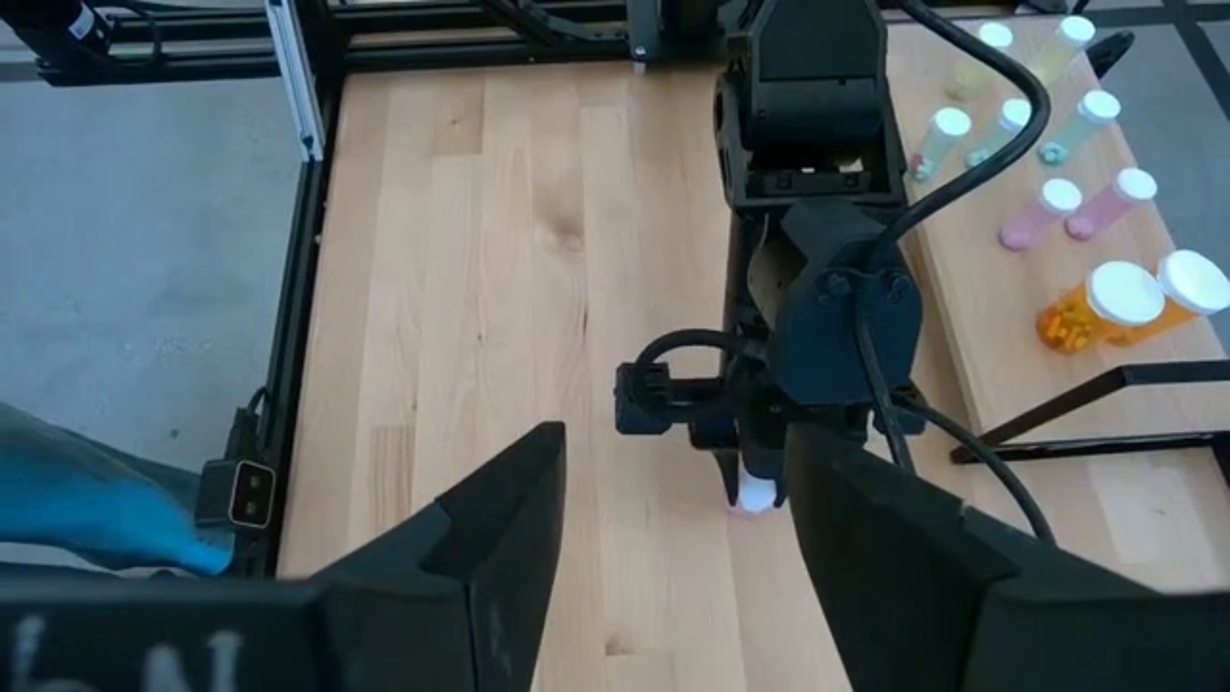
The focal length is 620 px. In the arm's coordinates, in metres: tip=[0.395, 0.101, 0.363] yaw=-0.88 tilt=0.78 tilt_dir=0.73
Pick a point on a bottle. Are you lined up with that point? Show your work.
Bottle: at (1117, 300)
Spot straight below the gripper: (646, 579)
Offset right in the picture ≈ 0.311 m
Offset up in the picture ≈ 0.164 m
Picture right, in the arm's axes = (cos(yaw), sin(yaw)) = (cos(-0.88), sin(-0.88)) = (0.637, -0.771)
Picture up, in the arm's axes = (-sin(yaw), cos(yaw)) = (0.771, 0.637)
Move = offset right × picture right + offset up × picture up = 0.311 × (0.637, -0.771) + 0.164 × (0.771, 0.637) = (0.325, -0.135) m
Goal = tip + move = (0.395, 0.101) + (0.325, -0.135) = (0.720, -0.034) m
Length of the move = √(0.325² + (-0.135)²) = 0.352 m
Lined up (within 0.02 m)? 0.352 ≥ 0.02, so no
